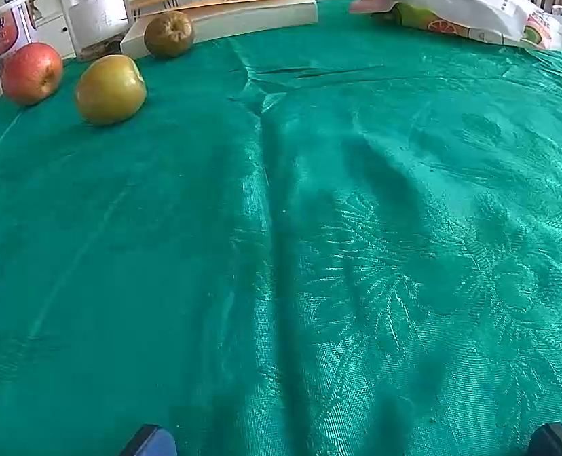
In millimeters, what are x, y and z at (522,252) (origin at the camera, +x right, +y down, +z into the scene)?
(94, 7, 145)

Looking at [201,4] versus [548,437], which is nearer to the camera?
[548,437]

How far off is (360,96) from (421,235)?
133mm

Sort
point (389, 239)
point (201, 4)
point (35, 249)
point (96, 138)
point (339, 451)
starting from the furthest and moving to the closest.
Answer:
point (201, 4) > point (96, 138) > point (35, 249) > point (389, 239) > point (339, 451)

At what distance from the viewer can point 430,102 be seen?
0.245 metres

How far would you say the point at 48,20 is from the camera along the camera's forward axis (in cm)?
224.7

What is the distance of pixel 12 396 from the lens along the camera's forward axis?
0.426ft

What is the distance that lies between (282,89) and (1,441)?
0.256m

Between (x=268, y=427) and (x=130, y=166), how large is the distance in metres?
0.174

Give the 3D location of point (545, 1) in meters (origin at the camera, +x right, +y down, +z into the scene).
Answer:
(1.141, -1.147, 1.467)

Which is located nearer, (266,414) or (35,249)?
(266,414)

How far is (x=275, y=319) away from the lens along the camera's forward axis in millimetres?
139

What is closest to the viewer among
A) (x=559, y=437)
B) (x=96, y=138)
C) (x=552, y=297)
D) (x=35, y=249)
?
(x=559, y=437)

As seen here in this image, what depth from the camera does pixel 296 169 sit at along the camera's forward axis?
7.96 inches

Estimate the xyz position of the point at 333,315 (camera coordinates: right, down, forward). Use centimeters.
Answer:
(1.7, 2.9, 13.6)

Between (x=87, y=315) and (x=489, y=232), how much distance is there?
16.6 centimetres

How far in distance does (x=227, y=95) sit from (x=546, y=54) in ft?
0.975

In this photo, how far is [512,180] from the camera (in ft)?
0.591

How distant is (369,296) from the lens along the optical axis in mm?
140

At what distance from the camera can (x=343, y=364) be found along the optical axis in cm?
12.2

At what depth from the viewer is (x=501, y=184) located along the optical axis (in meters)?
0.179

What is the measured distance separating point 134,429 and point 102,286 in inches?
2.68

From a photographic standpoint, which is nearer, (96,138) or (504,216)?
(504,216)
